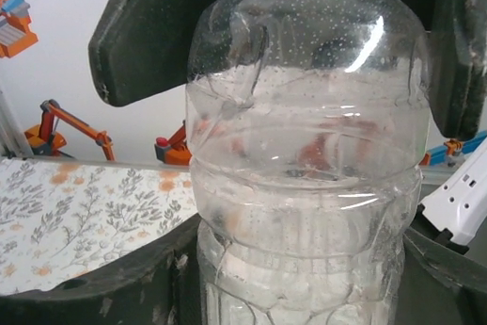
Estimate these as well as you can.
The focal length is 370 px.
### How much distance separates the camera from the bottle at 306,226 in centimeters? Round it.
9 cm

